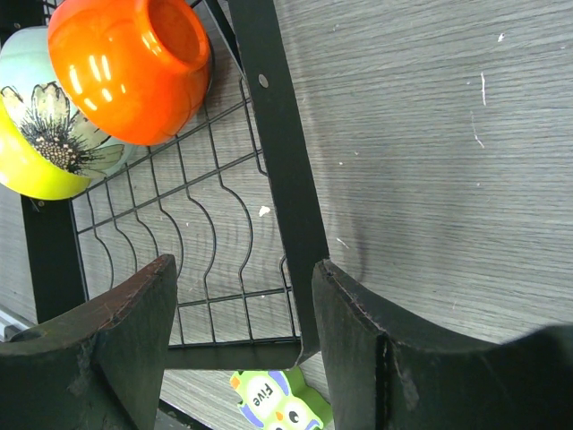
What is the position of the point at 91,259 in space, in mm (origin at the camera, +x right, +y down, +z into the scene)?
(-198, 45, 375)

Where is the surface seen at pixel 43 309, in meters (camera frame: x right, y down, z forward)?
(-0.228, 0.089, 0.341)

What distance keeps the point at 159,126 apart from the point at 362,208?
14.1 centimetres

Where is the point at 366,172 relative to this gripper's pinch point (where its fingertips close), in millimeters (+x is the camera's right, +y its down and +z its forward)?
(65, -46, 93)

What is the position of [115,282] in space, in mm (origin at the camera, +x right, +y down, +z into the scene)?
(-167, 66, 363)

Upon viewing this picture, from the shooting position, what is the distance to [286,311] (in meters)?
0.27

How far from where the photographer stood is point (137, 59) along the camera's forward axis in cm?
22.1

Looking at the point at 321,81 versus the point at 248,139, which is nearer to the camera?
the point at 321,81

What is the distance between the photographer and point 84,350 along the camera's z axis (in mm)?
63

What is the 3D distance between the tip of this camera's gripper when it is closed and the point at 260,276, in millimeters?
138

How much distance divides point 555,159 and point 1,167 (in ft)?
1.20

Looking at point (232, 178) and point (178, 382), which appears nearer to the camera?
point (232, 178)

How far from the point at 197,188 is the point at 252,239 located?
7.0 centimetres

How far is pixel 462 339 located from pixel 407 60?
18.9 centimetres

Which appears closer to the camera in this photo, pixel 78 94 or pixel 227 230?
pixel 78 94

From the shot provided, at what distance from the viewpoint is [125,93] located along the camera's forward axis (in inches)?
8.92

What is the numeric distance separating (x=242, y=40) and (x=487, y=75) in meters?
0.13

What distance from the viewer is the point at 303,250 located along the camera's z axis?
20.6 cm

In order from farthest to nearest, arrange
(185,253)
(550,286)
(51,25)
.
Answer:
(185,253) → (51,25) → (550,286)

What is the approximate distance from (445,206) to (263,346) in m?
0.14

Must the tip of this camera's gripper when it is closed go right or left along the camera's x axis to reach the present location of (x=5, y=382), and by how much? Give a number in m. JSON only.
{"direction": "left", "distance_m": 0.019}

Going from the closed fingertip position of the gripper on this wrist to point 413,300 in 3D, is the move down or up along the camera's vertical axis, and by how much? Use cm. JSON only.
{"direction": "down", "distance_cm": 2.9}

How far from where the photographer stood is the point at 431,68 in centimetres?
21.9

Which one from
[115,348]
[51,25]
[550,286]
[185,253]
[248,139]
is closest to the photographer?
[115,348]

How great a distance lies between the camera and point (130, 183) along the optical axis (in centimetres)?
33.4

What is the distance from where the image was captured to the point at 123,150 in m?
0.29

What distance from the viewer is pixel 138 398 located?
0.308 feet
